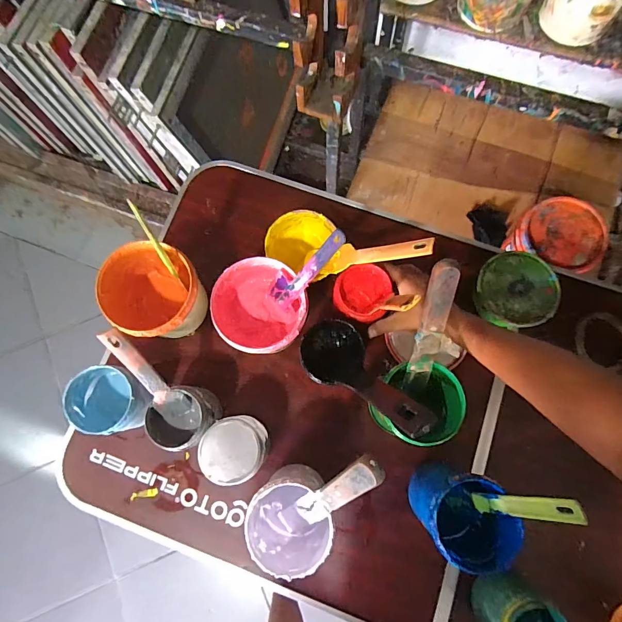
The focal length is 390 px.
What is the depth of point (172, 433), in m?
0.503
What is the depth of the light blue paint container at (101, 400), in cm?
54.6
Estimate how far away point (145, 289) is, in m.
0.509
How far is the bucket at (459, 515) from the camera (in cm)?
48.7
